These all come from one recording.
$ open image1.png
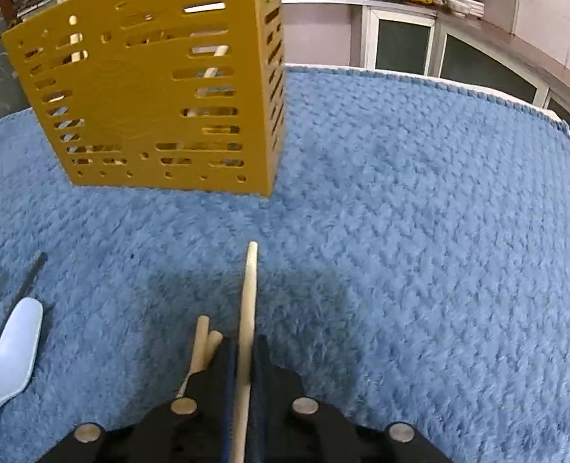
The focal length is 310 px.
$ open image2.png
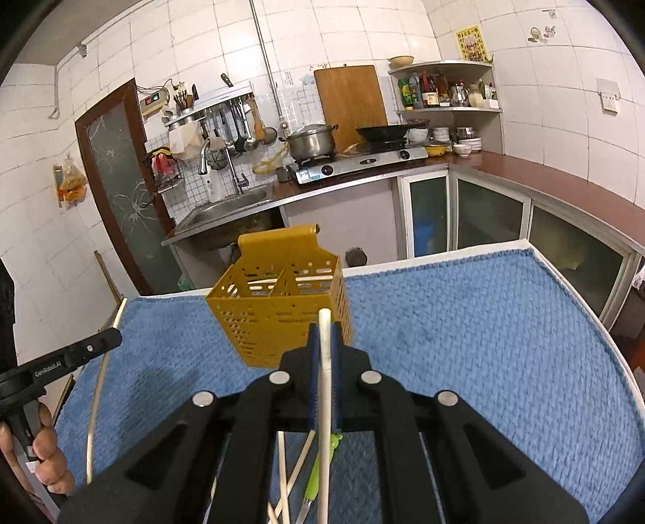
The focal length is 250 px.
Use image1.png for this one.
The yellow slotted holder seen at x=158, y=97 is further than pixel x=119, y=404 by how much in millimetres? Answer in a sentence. The front-to-back separation from pixel x=119, y=404 back to the yellow slotted holder seen at x=158, y=97 is 36 mm.
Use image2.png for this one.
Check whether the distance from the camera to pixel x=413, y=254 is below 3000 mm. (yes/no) yes
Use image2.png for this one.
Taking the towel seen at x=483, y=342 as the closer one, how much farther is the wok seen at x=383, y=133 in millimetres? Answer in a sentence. Behind the towel seen at x=483, y=342, at a greater camera distance, sits the wok seen at x=383, y=133, by 901 mm.
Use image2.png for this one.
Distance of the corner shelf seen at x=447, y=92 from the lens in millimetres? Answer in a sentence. The distance from the camera to the corner shelf seen at x=447, y=92 is 1217 mm.
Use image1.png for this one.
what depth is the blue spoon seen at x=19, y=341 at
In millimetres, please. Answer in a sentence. From where the picture was taken, the blue spoon seen at x=19, y=341 is about 106 mm away.
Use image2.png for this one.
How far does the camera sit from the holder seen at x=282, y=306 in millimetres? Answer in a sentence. The holder seen at x=282, y=306 is at a depth of 245 mm.
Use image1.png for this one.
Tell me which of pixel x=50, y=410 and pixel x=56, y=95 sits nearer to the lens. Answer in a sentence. Measured from the camera, the closer of pixel x=50, y=410 and pixel x=56, y=95 is pixel x=50, y=410.
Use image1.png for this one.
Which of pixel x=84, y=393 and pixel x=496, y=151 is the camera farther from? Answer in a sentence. Of pixel x=84, y=393 and pixel x=496, y=151, the one sitting further away is pixel x=496, y=151.
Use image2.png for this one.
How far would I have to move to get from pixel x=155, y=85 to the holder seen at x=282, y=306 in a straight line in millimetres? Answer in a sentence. The distance separating pixel x=155, y=85 and the holder seen at x=282, y=306 is roughly 1803 mm.
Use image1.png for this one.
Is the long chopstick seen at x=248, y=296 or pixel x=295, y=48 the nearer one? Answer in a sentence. Of the long chopstick seen at x=248, y=296 and pixel x=295, y=48, nearest the camera position is the long chopstick seen at x=248, y=296.
